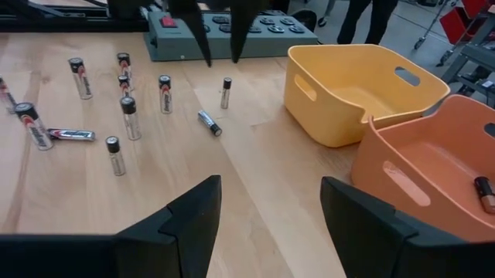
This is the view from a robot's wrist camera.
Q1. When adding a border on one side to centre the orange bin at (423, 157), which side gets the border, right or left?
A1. right

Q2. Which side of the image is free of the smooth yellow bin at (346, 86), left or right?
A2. left

